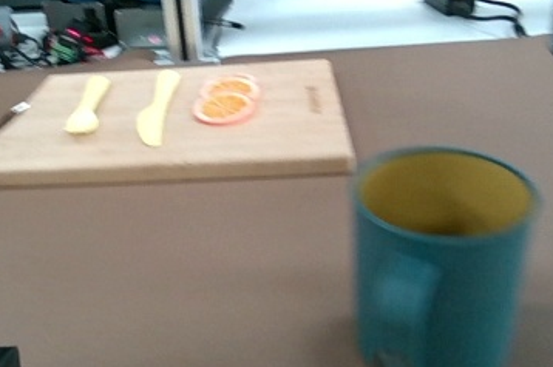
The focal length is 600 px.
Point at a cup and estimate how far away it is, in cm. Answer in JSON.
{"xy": [442, 213], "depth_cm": 30.8}
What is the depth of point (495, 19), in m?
0.841
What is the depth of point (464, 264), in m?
0.240
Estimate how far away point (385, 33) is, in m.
0.835
